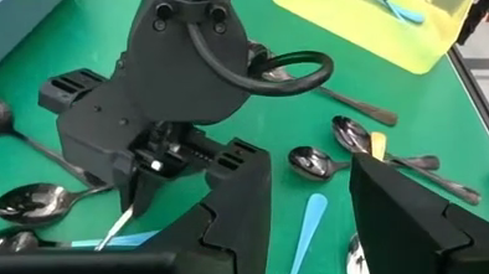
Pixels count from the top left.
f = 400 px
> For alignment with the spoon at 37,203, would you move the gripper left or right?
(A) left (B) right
A
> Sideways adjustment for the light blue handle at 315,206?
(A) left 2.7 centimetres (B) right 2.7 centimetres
B
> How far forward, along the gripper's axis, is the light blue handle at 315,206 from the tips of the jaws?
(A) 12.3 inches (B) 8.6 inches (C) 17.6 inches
B
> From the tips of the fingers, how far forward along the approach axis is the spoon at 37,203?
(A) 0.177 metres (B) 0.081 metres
A
